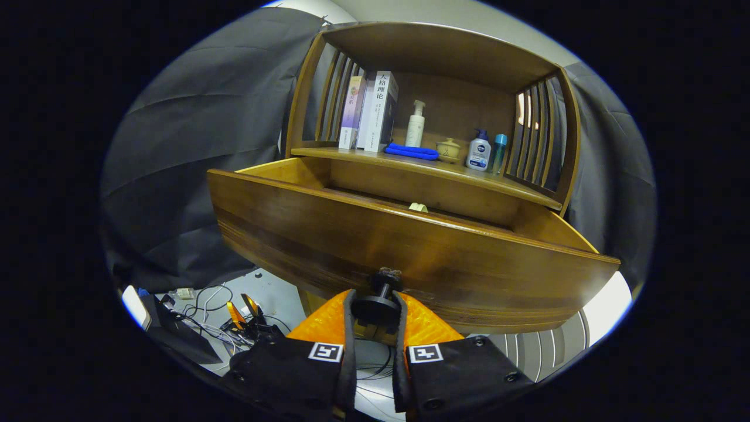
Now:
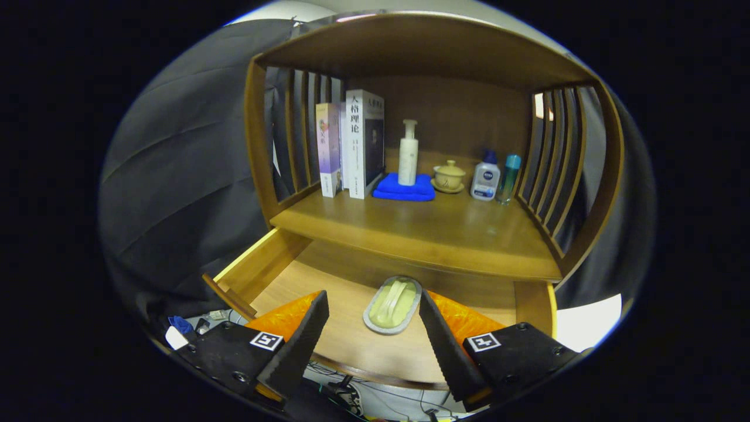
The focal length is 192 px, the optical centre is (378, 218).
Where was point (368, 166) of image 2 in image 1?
[383, 129]
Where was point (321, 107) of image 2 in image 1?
[356, 78]
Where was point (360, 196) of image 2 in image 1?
[373, 149]
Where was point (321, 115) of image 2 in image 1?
[354, 84]
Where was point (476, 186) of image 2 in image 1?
[471, 157]
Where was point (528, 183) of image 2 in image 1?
[514, 162]
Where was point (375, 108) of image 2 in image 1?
[394, 89]
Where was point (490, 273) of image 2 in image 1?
[500, 188]
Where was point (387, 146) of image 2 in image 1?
[395, 126]
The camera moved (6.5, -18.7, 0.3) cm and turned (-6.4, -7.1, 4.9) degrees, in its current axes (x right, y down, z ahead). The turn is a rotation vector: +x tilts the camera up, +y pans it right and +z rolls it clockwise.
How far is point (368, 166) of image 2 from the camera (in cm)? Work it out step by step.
Same point in image 1: (383, 129)
Lens distortion: too large to triangulate
Estimated depth ≈ 41.6 cm
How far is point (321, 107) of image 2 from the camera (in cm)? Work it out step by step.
Same point in image 1: (356, 78)
Lens distortion: too large to triangulate
Estimated depth ≈ 32.1 cm
